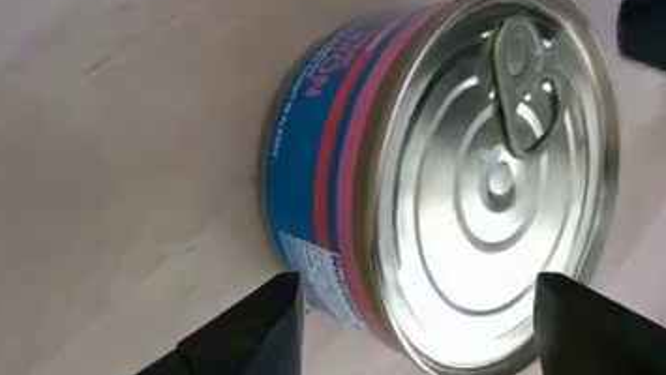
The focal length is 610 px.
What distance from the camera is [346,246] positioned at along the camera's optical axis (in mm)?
119

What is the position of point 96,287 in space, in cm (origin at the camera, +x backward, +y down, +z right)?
(-12.2, 2.0, -4.7)

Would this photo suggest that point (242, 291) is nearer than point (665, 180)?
Yes

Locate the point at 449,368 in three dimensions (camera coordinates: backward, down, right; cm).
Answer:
(-13.0, 3.9, 2.5)

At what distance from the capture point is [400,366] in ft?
0.611

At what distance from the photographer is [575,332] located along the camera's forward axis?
8.6 centimetres

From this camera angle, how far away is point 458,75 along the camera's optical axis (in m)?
0.118

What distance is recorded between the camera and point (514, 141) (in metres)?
0.133

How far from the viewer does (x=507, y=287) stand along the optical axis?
140mm

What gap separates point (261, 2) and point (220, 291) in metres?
0.066

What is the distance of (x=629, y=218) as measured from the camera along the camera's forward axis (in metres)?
0.269

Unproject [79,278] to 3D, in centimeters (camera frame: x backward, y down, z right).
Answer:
(-12.0, 1.8, -4.9)

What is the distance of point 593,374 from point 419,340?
1.80 inches

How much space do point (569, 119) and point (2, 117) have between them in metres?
0.119

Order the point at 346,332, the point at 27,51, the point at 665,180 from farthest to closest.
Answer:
the point at 665,180 → the point at 346,332 → the point at 27,51

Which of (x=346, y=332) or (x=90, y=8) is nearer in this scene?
(x=90, y=8)

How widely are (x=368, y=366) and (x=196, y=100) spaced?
9.3cm

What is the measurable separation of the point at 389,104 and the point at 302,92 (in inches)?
1.17

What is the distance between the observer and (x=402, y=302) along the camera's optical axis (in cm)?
11.8

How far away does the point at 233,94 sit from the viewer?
135mm

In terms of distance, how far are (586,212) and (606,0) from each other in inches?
4.71

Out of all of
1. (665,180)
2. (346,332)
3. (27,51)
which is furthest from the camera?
(665,180)
